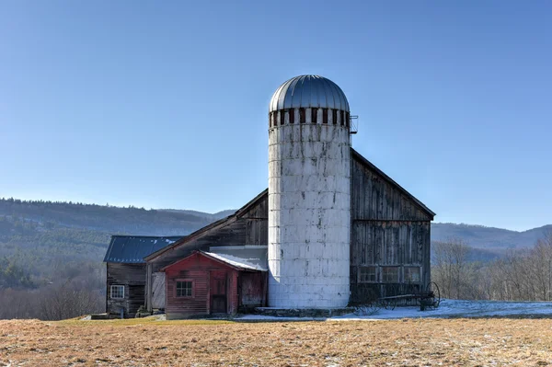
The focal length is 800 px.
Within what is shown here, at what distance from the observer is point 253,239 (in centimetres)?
4344

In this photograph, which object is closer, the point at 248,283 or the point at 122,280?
the point at 248,283

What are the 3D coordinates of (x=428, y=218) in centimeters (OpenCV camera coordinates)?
(828, 190, 4325)

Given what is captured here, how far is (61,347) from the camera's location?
26109 mm

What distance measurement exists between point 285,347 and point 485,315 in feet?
46.1

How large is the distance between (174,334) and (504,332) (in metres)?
12.0

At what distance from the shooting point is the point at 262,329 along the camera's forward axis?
31156mm

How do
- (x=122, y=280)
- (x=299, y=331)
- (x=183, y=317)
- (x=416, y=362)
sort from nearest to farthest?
1. (x=416, y=362)
2. (x=299, y=331)
3. (x=183, y=317)
4. (x=122, y=280)

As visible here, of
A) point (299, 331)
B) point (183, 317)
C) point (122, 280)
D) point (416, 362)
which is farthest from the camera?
point (122, 280)

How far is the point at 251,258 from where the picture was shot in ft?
140

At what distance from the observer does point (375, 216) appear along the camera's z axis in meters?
43.0

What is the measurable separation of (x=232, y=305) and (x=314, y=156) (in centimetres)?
861

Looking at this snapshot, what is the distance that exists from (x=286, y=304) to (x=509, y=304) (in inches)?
467

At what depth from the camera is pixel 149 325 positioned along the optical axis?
3575 cm

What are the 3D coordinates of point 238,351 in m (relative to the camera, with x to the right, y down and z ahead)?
(-1.16, 5.23, 24.73)

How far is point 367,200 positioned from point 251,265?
7.29m

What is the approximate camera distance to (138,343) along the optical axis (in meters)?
26.8

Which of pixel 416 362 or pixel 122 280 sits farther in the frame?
pixel 122 280

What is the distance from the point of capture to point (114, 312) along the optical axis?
51156 millimetres

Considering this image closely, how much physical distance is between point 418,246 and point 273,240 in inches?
319

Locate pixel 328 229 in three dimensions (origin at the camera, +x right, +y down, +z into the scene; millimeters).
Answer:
(2697, 2345, 40562)

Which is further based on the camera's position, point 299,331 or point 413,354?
point 299,331

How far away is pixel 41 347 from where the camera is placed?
2598 cm
